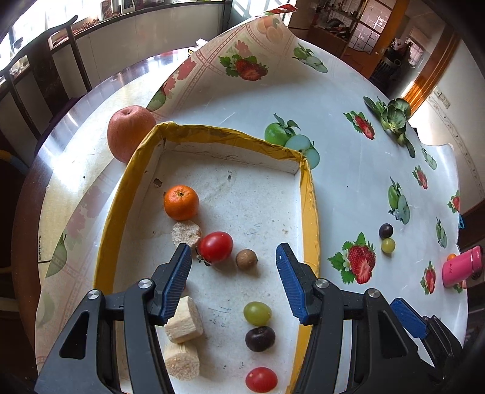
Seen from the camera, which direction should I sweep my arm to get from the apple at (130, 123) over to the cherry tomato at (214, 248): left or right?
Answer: right
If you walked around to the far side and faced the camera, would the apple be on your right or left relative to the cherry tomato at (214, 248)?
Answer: right
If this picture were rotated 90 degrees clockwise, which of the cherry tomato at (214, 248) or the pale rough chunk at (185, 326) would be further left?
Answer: the pale rough chunk
